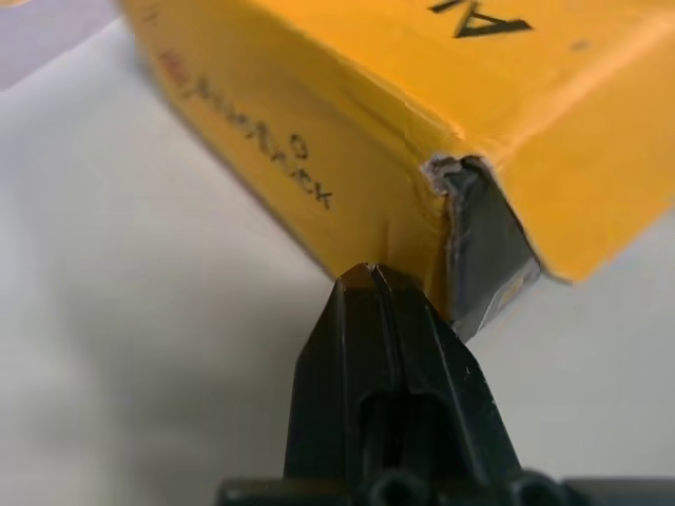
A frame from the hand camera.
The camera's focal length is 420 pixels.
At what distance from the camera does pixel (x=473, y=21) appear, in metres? 0.082 m.
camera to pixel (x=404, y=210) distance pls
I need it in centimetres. 7.5 cm.
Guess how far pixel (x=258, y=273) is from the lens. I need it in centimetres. 12.2 cm.
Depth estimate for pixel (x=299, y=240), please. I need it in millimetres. 129 mm.
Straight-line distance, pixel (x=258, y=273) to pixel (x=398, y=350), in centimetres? 6.7 cm.
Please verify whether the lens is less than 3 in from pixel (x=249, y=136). No.
